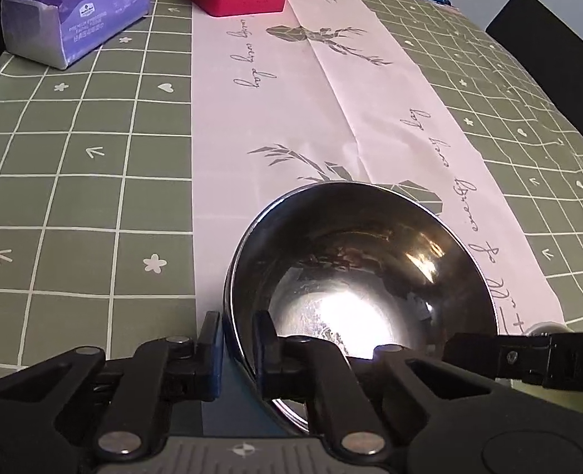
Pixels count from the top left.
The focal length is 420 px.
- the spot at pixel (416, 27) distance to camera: 624 millimetres
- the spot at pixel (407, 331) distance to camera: 210 millimetres
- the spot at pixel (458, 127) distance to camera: 439 millimetres
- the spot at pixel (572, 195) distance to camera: 427 millimetres
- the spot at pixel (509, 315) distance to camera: 288 millimetres
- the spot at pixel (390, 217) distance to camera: 216 millimetres
